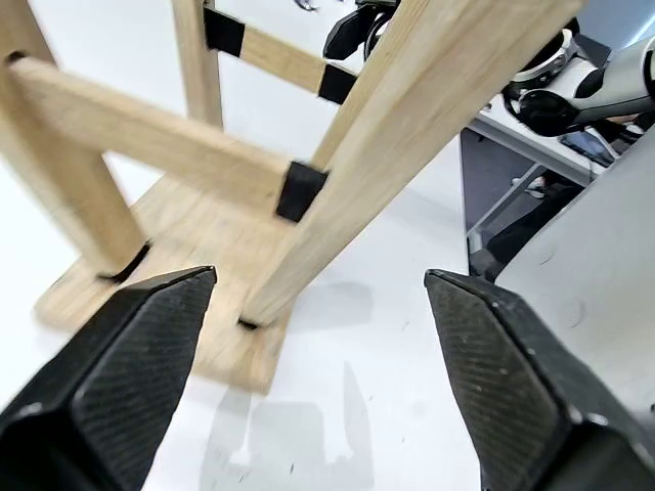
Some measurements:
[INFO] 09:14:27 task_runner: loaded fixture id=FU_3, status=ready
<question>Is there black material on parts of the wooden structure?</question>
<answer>Yes, there are black patches where some of its wooden pieces meet.</answer>
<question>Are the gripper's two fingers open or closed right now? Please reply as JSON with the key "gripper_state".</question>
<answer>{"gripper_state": "open"}</answer>
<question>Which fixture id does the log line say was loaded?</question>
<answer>The log line says the loaded fixture id was FU_3.</answer>
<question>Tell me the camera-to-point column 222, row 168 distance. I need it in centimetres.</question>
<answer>11.7 cm.</answer>
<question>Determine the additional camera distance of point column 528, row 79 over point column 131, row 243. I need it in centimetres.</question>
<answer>14.6 cm.</answer>
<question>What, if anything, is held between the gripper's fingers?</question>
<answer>The gripper isn't holding anything; there is only empty space between its fingers.</answer>
